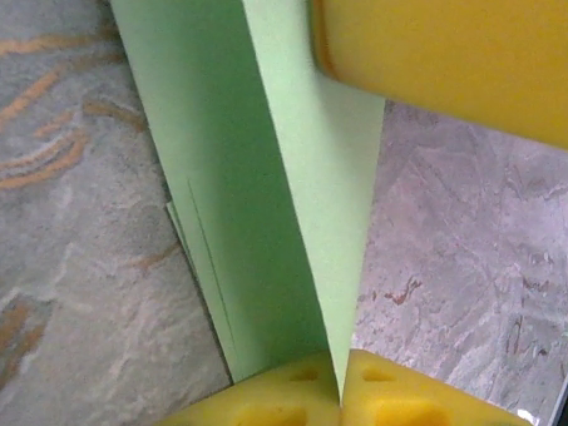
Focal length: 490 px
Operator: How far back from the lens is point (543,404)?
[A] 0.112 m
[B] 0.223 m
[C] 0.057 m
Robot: [B] 0.223 m
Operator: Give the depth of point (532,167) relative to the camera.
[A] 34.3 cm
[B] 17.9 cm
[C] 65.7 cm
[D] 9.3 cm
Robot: [B] 17.9 cm
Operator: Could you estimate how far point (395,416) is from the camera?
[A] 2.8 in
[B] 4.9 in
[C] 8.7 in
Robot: [A] 2.8 in
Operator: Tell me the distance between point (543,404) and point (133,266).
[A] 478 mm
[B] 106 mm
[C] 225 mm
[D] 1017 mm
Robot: [C] 225 mm
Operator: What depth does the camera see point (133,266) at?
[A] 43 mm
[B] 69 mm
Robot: [B] 69 mm
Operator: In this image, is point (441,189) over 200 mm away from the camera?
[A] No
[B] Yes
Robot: [A] No
